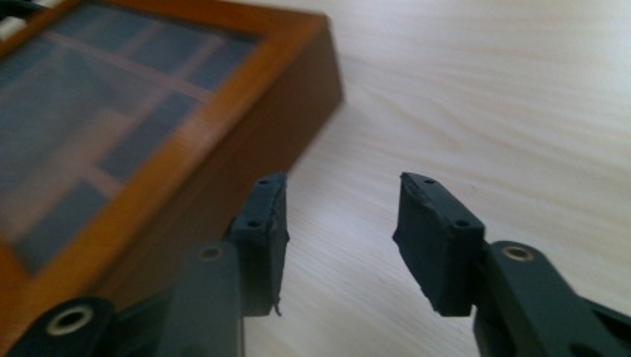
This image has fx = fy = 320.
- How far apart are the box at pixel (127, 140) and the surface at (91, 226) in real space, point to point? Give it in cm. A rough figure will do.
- Around 6 cm.
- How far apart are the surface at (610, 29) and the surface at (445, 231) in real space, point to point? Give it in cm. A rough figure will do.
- Around 22 cm.
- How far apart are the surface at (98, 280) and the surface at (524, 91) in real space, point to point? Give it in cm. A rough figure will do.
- Around 23 cm.
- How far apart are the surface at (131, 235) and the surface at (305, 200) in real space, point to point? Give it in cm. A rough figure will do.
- Around 9 cm.
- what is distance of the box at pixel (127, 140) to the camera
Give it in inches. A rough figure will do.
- Around 7 in.
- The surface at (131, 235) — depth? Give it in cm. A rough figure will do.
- Around 13 cm.
